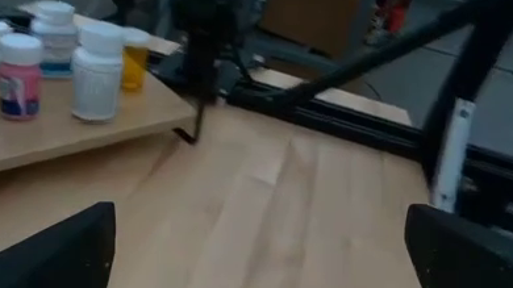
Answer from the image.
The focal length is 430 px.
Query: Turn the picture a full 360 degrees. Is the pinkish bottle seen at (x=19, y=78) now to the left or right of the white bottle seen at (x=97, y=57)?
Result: Left
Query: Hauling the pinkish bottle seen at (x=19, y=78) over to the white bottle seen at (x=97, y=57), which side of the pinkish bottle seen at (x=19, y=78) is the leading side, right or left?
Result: Right
